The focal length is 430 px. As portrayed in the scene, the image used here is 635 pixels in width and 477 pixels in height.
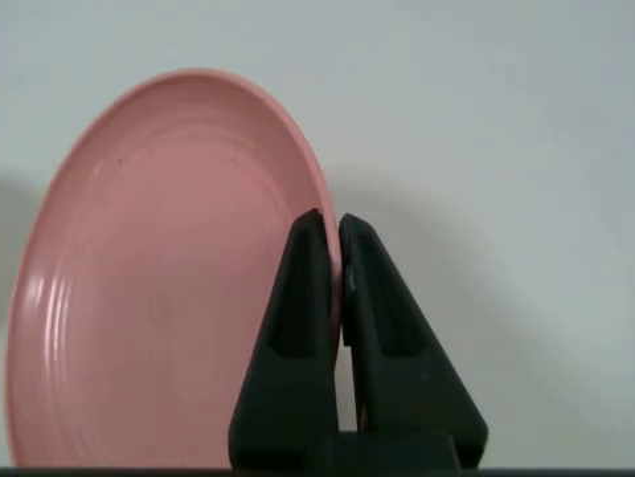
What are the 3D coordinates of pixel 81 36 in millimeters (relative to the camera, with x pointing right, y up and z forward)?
(-206, 175, 363)

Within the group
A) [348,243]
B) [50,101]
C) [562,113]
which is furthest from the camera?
[50,101]

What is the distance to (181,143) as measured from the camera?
165 millimetres

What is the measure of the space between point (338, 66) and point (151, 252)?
0.19m

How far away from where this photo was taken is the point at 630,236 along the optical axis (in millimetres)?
203

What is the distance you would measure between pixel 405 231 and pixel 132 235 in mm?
130

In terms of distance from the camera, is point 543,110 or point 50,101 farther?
point 50,101

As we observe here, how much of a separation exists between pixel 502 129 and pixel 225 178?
16.9 cm

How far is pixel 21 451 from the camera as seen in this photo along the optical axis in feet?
0.53

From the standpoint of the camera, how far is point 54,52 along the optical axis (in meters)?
0.36

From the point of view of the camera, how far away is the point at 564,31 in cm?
28.0

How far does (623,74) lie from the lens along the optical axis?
25.5cm

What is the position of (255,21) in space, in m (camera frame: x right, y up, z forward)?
(-0.049, 0.170, 0.335)

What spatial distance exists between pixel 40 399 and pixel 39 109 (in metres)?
0.24

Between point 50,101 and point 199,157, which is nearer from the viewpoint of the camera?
point 199,157

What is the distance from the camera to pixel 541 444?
166 millimetres

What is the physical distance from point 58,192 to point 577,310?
228 mm

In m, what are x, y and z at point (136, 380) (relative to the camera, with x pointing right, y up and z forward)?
(-0.070, -0.055, 0.163)

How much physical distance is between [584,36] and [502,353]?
0.22 meters

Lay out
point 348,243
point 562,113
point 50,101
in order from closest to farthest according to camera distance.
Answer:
point 348,243 < point 562,113 < point 50,101

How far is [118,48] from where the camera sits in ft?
1.13

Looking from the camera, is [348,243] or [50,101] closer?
[348,243]

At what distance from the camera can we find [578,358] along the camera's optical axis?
0.18 metres
